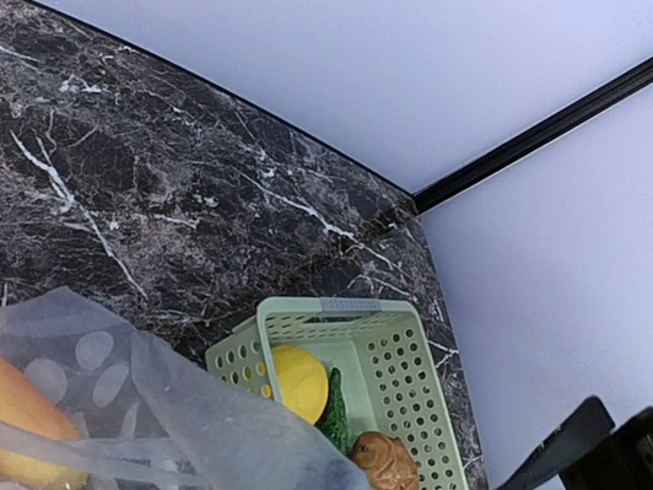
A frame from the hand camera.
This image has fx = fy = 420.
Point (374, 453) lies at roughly 33.7 cm from the camera.
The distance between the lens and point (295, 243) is 45.5 cm.
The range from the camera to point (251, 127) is 48.9 cm.
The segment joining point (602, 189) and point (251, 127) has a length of 57.6 cm.
